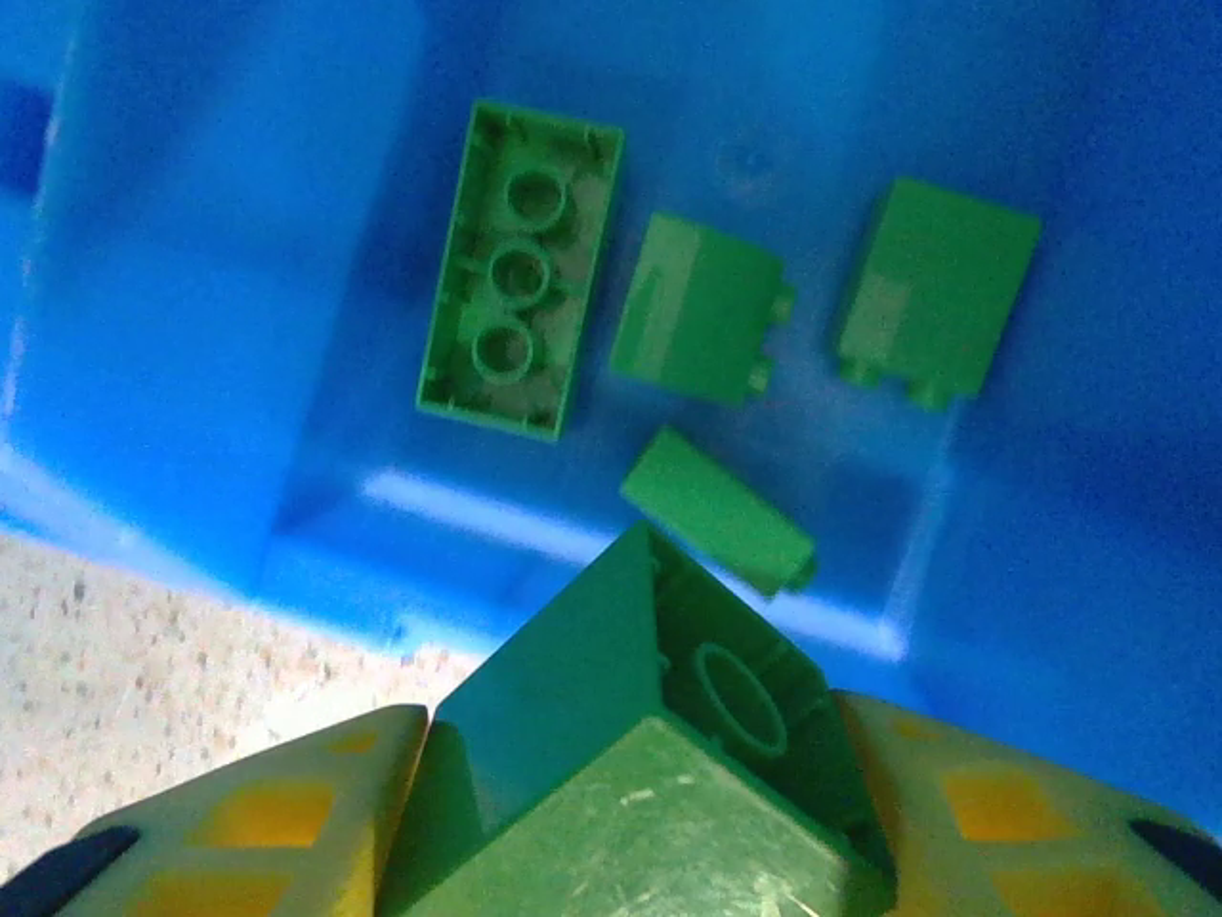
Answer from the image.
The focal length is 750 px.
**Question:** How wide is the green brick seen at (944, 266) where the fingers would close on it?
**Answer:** 0.032 m

